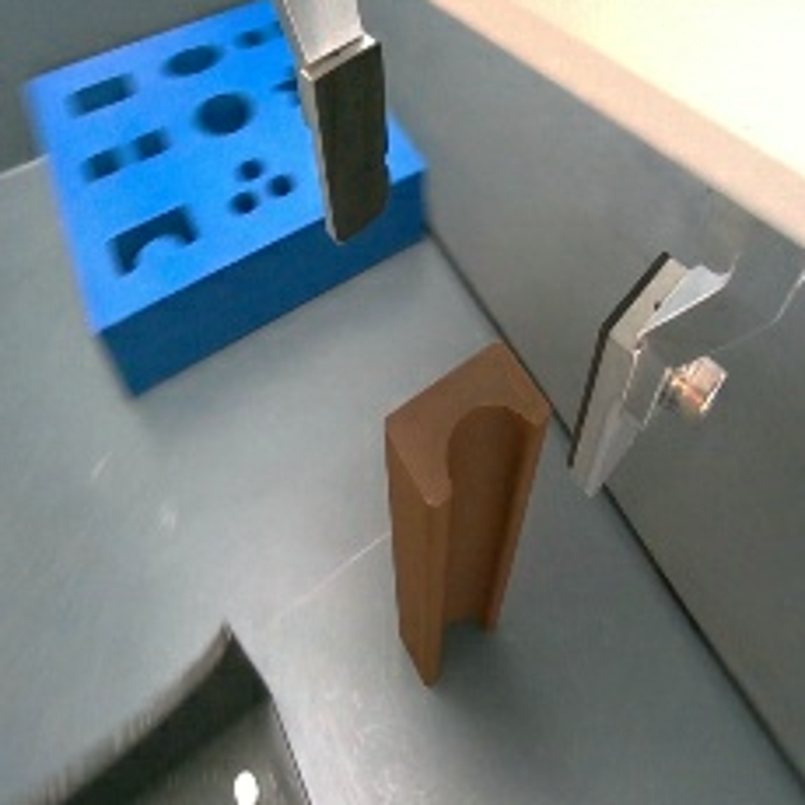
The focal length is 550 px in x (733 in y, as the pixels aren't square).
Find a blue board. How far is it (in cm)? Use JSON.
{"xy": [183, 176], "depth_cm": 37.6}
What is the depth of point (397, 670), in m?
0.29
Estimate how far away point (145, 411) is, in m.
0.35
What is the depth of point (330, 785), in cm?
26.2
